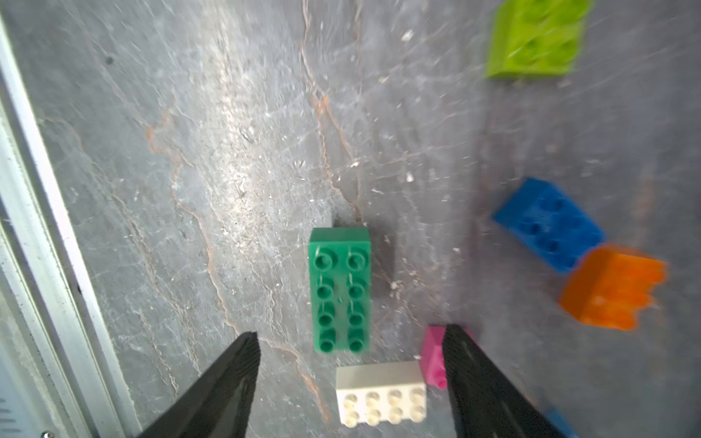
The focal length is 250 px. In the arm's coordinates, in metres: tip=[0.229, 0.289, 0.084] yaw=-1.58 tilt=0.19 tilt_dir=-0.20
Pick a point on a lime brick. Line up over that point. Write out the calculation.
Lime brick: at (339, 247)
Where the gripper would land: (344, 295)
Gap right in the picture ≈ -0.002 m
Gap up in the picture ≈ 0.026 m
Picture right, in the arm's axes = (cos(yaw), sin(yaw)) = (cos(-1.58), sin(-1.58)) = (-0.009, -1.000)
Picture up, in the arm's axes = (-sin(yaw), cos(yaw)) = (1.000, -0.009)
Move = gap right × picture right + gap up × picture up = -0.002 × (-0.009, -1.000) + 0.026 × (1.000, -0.009) = (0.026, 0.002) m
Target = tip + move = (0.229, 0.289) + (0.026, 0.002) = (0.255, 0.291) m
Length of the move = √(0.026² + 0.002²) = 0.026 m
Lined up to begin with (within 0.02 m)? 0.026 ≥ 0.02, so no
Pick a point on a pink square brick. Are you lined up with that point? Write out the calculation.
Pink square brick: at (432, 350)
Where the gripper would land: (344, 295)
Gap right in the picture ≈ 0.062 m
Gap up in the picture ≈ -0.056 m
Picture right, in the arm's axes = (cos(yaw), sin(yaw)) = (cos(-1.58), sin(-1.58)) = (-0.009, -1.000)
Picture up, in the arm's axes = (-sin(yaw), cos(yaw)) = (1.000, -0.009)
Move = gap right × picture right + gap up × picture up = 0.062 × (-0.009, -1.000) + (-0.056) × (1.000, -0.009) = (-0.057, -0.061) m
Target = tip + move = (0.229, 0.289) + (-0.057, -0.061) = (0.172, 0.228) m
Length of the move = √((-0.057)² + (-0.061)²) = 0.083 m
Lined up (within 0.02 m)? 0.083 ≥ 0.02, so no
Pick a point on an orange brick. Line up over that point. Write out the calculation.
Orange brick: at (609, 286)
Where the gripper would land: (344, 295)
Gap right in the picture ≈ 0.167 m
Gap up in the picture ≈ -0.008 m (measured parallel to the ground, though from here the point appears above the landing spot)
Picture right, in the arm's axes = (cos(yaw), sin(yaw)) = (cos(-1.58), sin(-1.58)) = (-0.009, -1.000)
Picture up, in the arm's axes = (-sin(yaw), cos(yaw)) = (1.000, -0.009)
Move = gap right × picture right + gap up × picture up = 0.167 × (-0.009, -1.000) + (-0.008) × (1.000, -0.009) = (-0.010, -0.167) m
Target = tip + move = (0.229, 0.289) + (-0.010, -0.167) = (0.219, 0.122) m
Length of the move = √((-0.010)² + (-0.167)²) = 0.167 m
Lined up to begin with (within 0.02 m)? 0.167 ≥ 0.02, so no
